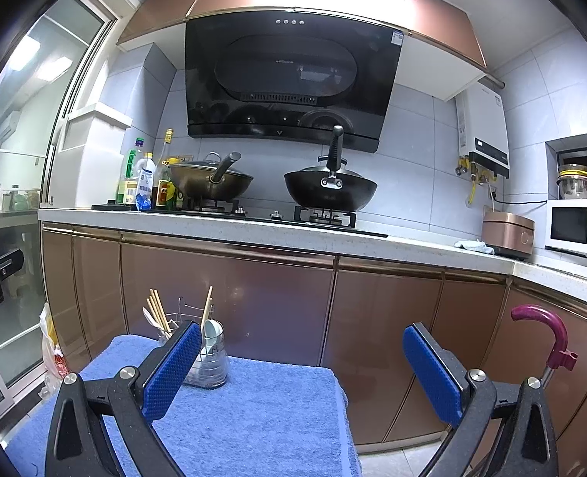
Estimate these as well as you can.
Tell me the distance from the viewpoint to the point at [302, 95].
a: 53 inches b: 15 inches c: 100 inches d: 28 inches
d: 28 inches
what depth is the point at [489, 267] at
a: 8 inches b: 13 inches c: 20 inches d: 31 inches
c: 20 inches
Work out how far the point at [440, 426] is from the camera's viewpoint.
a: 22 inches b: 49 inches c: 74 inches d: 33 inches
a: 22 inches
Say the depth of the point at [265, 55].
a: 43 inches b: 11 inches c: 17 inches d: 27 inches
d: 27 inches
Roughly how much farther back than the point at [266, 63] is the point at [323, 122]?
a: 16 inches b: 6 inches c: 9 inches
c: 9 inches
